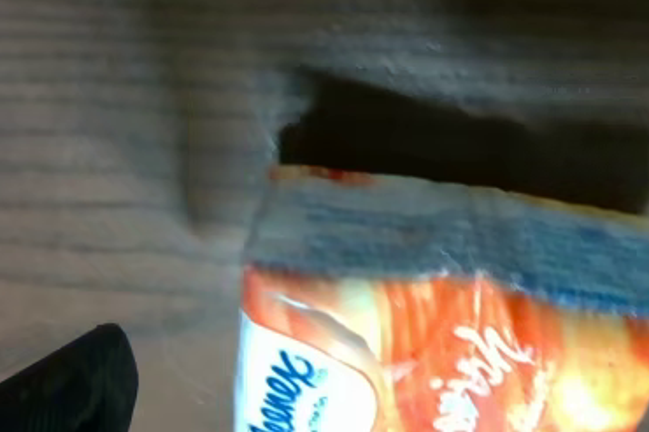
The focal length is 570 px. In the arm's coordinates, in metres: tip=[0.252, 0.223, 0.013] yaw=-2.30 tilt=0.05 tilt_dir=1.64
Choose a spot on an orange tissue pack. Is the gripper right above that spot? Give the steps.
Orange tissue pack: pixel (455, 334)
Where the gripper would land: (405, 364)
Gap right in the image ≈ 0.008 m
Gap up in the image ≈ 0.012 m
Image right, in the arm's axes = (cos(yaw), sin(yaw)) = (cos(-2.30), sin(-2.30)) = (-0.666, -0.746)
Image up, in the arm's axes = (-sin(yaw), cos(yaw)) = (0.746, -0.666)
Move = gap right × image right + gap up × image up = 0.008 × (-0.666, -0.746) + 0.012 × (0.746, -0.666) = (0.004, -0.014) m
Goal = tip + move = (0.252, 0.223) + (0.004, -0.014) = (0.256, 0.209) m
Distance to move = √(0.004² + (-0.014)²) = 0.015 m
Lined up (within 0.02 m)? 0.015 < 0.02, so yes
